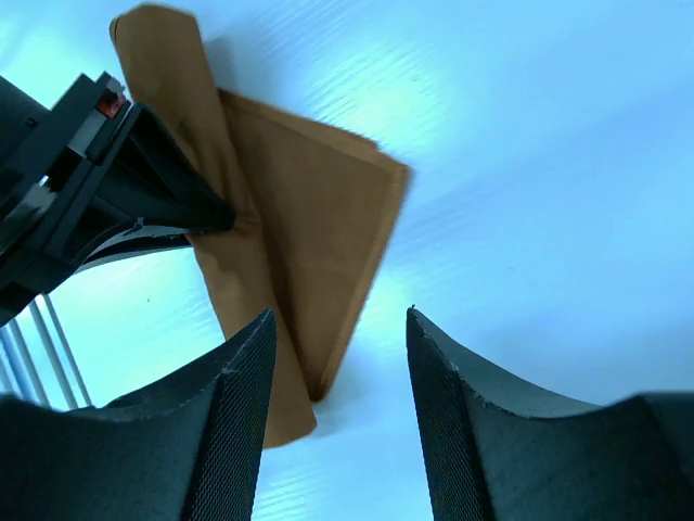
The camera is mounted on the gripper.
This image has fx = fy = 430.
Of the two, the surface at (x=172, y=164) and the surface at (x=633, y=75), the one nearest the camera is the surface at (x=633, y=75).
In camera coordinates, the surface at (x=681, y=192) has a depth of 188 mm.
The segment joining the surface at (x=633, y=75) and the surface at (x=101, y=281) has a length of 344 mm.
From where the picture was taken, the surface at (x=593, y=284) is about 203 mm away.
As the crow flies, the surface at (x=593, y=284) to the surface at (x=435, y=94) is 123 mm.
